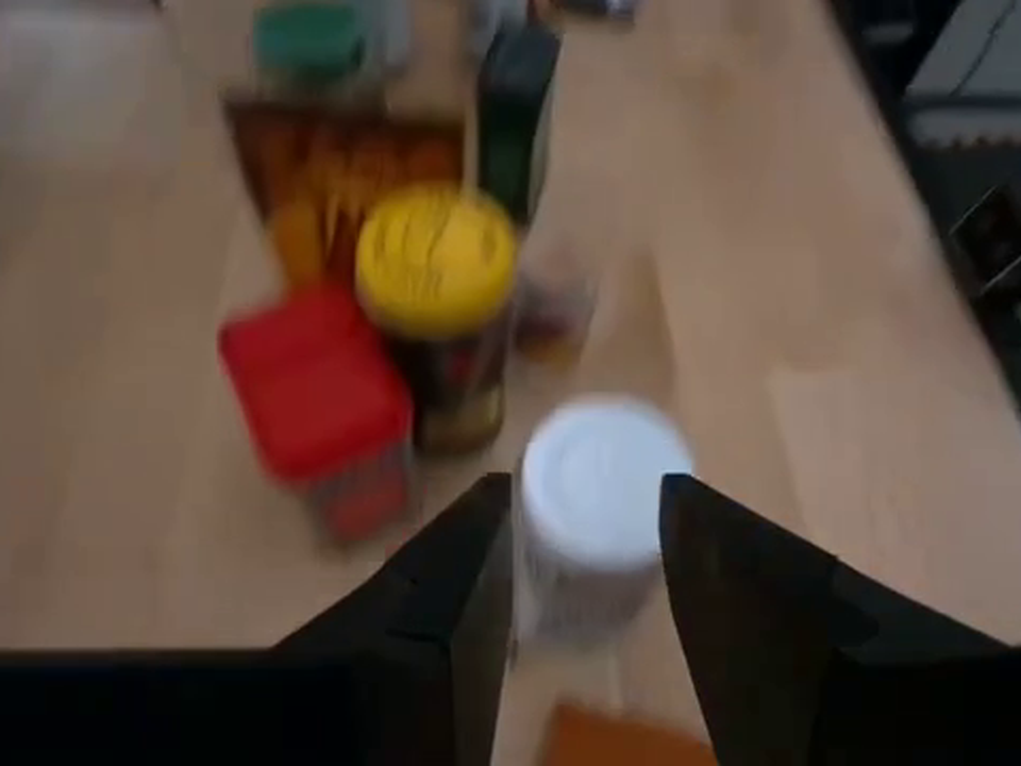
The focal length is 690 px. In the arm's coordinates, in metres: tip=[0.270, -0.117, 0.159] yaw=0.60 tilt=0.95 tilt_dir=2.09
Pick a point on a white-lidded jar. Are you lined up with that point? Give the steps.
White-lidded jar: at (598, 511)
Where the gripper would land if lowered straight down: (508, 701)
Error right in the picture ≈ 0.015 m
Error up in the picture ≈ 0.027 m
Picture right, in the arm's axes = (cos(yaw), sin(yaw)) = (cos(0.60), sin(0.60)) = (0.825, 0.565)
Picture up, in the arm's axes = (-sin(yaw), cos(yaw)) = (-0.565, 0.825)
Move = error right × picture right + error up × picture up = 0.015 × (0.825, 0.565) + 0.027 × (-0.565, 0.825) = (-0.003, 0.031) m
Goal = tip + move = (0.270, -0.117) + (-0.003, 0.031) = (0.267, -0.086) m
Distance to move = √((-0.003)² + 0.031²) = 0.031 m
Lined up (within 0.02 m)? 0.031 ≥ 0.02, so no
